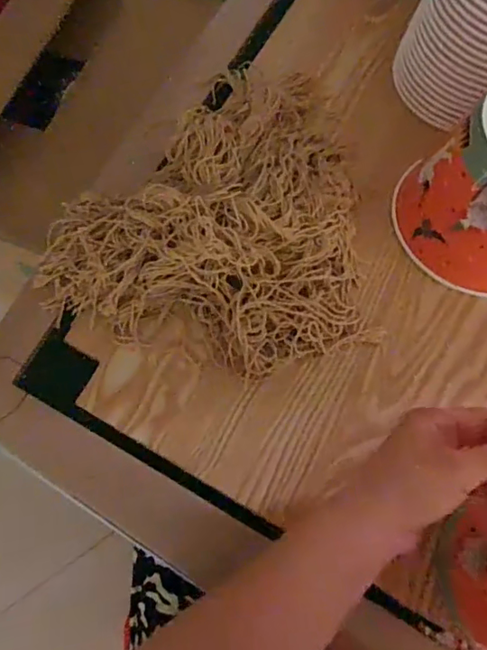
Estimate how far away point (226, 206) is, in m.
0.441
